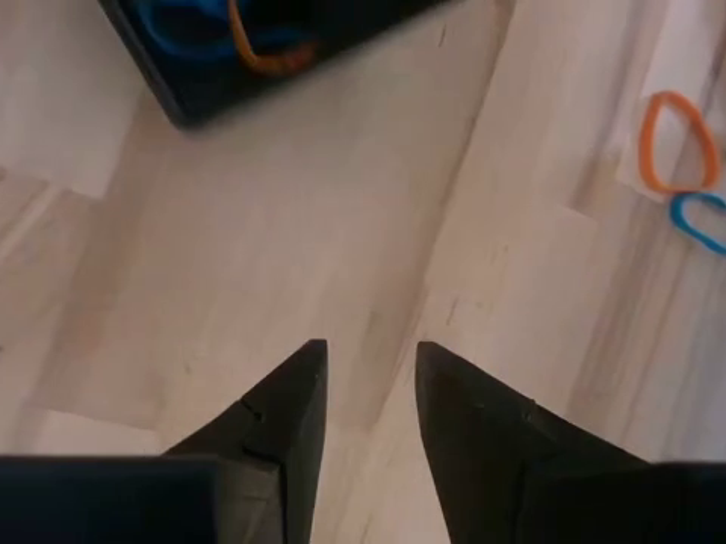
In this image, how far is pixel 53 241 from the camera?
169 mm

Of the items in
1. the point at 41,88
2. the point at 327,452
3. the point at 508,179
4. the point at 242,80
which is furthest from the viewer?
the point at 508,179

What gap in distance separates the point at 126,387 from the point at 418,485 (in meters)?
0.14

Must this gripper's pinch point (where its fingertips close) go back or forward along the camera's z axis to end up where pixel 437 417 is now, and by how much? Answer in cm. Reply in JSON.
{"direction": "back", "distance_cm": 2.0}

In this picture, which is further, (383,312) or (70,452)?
(383,312)

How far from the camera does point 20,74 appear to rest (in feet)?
0.53

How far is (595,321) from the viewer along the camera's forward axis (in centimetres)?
27.8

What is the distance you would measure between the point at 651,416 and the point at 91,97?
33.6cm

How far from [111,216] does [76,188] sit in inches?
0.60

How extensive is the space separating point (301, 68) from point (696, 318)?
0.917ft

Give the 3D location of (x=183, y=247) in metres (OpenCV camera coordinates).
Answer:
(-0.070, -0.010, 0.188)

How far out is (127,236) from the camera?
0.18 m

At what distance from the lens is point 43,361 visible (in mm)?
171

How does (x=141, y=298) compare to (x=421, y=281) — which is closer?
(x=141, y=298)

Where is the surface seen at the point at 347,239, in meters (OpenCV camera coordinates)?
(-0.007, -0.014, 0.215)

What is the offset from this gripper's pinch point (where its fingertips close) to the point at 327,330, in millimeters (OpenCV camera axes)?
(-20, 6, 105)

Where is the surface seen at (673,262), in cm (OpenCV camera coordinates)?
(18.3, -0.6, 29.9)

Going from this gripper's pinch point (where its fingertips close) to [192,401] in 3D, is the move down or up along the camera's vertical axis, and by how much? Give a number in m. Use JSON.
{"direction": "down", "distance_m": 0.033}

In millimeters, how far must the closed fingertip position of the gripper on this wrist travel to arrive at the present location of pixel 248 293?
104

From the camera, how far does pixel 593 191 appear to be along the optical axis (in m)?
0.27

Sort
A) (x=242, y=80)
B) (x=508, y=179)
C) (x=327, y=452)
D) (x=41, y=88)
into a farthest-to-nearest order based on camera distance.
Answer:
(x=508, y=179) → (x=327, y=452) → (x=242, y=80) → (x=41, y=88)

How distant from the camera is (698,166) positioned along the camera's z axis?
301 millimetres

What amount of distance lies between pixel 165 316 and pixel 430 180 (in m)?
0.13

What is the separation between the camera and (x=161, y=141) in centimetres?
18.1

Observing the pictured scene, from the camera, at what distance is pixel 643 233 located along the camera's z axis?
0.29 metres

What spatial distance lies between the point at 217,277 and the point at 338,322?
56 millimetres

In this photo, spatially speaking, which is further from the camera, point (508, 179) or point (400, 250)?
point (508, 179)
